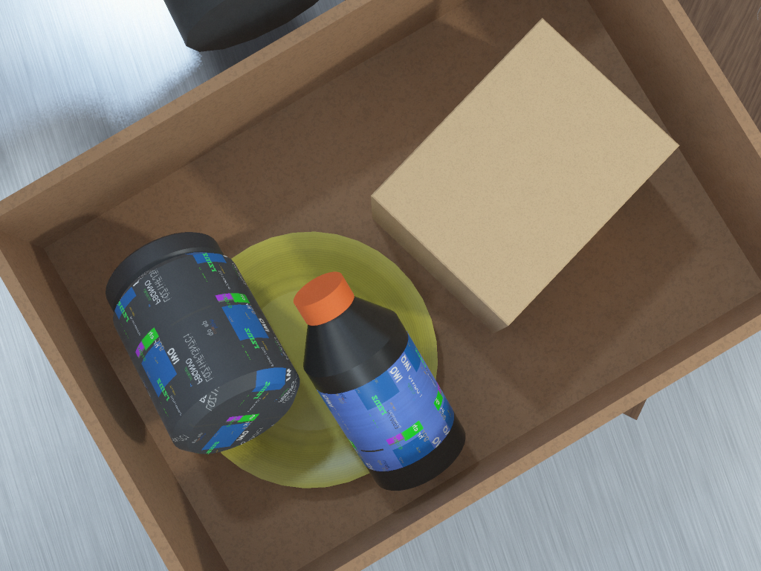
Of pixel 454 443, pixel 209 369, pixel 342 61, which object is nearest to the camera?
pixel 209 369

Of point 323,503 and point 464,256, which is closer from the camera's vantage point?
point 464,256

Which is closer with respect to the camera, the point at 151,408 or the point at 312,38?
the point at 312,38

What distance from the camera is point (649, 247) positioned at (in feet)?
2.62

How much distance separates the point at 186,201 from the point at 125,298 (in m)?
0.11

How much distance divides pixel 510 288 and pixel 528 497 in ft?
0.51

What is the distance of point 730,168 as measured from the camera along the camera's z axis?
0.74 meters

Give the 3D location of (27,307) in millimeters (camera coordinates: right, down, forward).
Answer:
(-183, 11, 680)

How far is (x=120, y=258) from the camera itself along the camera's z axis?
79.9 cm

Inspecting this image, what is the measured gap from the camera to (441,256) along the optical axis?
27.67 inches

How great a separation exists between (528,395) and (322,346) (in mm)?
159

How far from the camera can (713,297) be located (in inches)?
31.39

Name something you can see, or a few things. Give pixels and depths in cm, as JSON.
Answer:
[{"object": "bottle", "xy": [377, 385], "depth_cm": 69.3}, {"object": "box", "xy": [519, 176], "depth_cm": 70.6}]

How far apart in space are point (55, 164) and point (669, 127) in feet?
1.24

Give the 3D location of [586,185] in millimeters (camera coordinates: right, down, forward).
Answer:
(111, -54, 706)

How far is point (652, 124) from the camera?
0.71 metres

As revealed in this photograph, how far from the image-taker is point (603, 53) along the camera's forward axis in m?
0.81

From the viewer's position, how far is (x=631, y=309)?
0.80 meters
